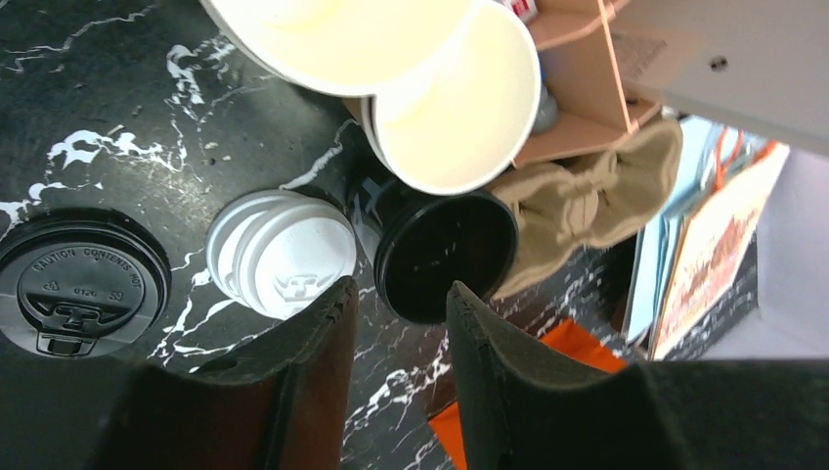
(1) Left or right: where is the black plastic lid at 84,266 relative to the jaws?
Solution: left
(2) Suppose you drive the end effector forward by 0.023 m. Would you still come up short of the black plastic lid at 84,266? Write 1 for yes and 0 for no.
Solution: 1
